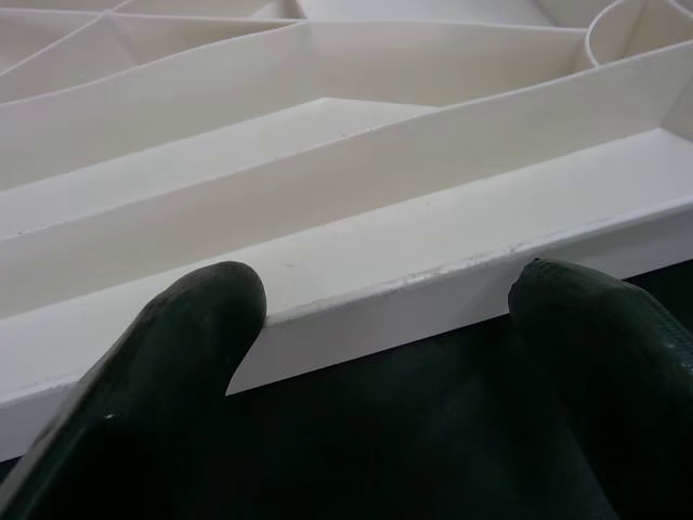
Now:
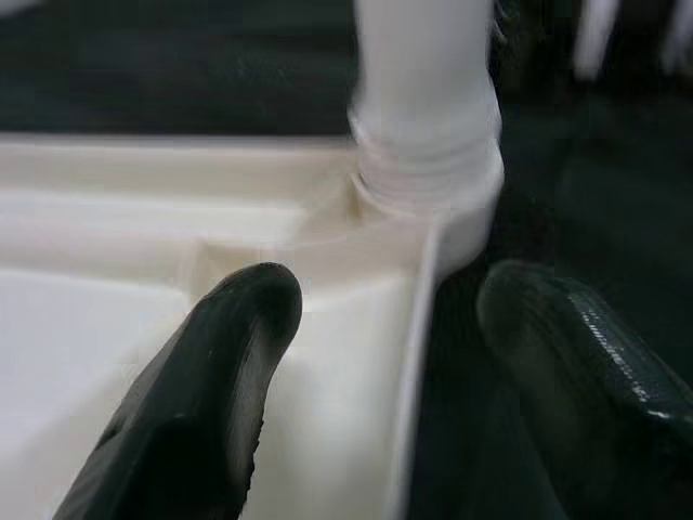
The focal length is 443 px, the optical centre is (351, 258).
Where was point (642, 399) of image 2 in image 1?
on the gripper
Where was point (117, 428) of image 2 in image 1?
on the gripper
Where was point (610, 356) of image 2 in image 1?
on the gripper
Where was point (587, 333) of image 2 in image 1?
on the gripper
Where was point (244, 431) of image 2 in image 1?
on the gripper
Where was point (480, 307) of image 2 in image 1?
on the gripper
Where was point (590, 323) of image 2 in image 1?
on the gripper
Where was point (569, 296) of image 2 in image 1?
on the gripper
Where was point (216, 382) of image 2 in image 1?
on the gripper
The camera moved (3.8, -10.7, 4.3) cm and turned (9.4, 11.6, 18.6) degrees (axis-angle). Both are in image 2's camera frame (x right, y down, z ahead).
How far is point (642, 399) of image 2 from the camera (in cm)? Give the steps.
In image 1: it moves with the camera, so can't triangulate
Depth by eye ≈ 5.7 cm
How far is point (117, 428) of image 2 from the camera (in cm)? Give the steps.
In image 1: it moves with the camera, so can't triangulate
Depth by eye ≈ 6.0 cm
